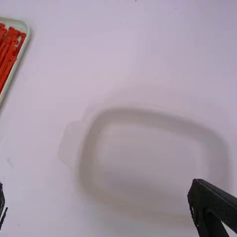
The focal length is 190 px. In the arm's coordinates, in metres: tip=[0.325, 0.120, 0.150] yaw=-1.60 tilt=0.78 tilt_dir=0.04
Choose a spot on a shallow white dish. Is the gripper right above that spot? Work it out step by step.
Shallow white dish: at (150, 153)
Going straight down, the gripper lands at: (108, 188)
Error right in the image ≈ 0.062 m
Error up in the image ≈ 0.047 m
Image right, in the arm's axes = (cos(yaw), sin(yaw)) = (cos(-1.60), sin(-1.60)) = (-0.029, -1.000)
Image up, in the arm's axes = (-sin(yaw), cos(yaw)) = (1.000, -0.029)
Move = error right · image right + error up · image up = 0.062 · (-0.029, -1.000) + 0.047 · (1.000, -0.029) = (0.045, -0.063) m
Goal = tip + move = (0.325, 0.120) + (0.045, -0.063) = (0.370, 0.057) m
Length of the move = √(0.045² + (-0.063)²) = 0.077 m
Lined up (within 0.02 m)? 0.077 ≥ 0.02, so no
